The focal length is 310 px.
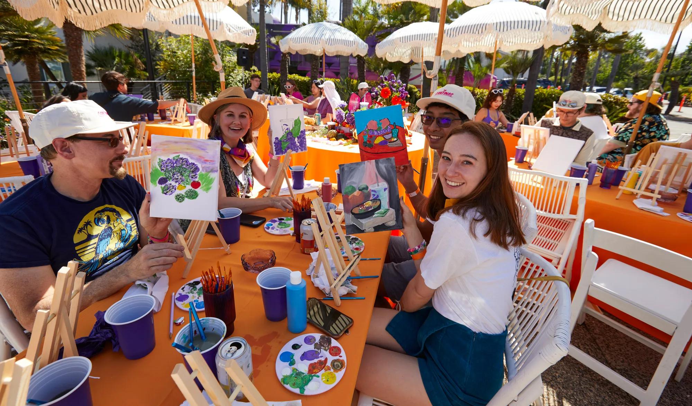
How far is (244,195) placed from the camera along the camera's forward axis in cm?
277

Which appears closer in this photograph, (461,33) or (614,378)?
(614,378)

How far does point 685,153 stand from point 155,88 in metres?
12.7

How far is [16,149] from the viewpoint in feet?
12.3

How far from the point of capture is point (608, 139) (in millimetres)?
4462

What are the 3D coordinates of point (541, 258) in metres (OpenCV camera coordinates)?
(1.06, 0.30, 1.69)

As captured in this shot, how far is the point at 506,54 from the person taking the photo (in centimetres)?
1609

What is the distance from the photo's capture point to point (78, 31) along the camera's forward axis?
28.7 feet

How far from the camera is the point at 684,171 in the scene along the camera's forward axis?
3093 mm

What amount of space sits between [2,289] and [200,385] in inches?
37.7

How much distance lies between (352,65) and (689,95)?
22373mm

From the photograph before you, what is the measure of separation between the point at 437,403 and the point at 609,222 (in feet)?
8.68

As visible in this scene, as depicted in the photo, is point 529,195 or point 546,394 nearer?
point 546,394

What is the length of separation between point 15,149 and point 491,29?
720 cm

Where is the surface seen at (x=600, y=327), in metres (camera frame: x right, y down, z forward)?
(2.27, 1.11, 2.78)

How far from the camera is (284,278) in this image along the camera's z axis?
53.5 inches

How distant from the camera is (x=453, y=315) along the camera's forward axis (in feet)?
4.76

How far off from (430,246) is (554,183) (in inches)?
84.4

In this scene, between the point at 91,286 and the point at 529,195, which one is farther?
the point at 529,195

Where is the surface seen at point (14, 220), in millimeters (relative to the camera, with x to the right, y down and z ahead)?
(-1411, 73, 1329)

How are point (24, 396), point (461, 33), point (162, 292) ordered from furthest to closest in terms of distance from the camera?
point (461, 33) > point (162, 292) > point (24, 396)

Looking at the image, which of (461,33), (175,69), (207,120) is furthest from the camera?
(175,69)

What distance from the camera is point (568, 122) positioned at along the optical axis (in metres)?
3.98
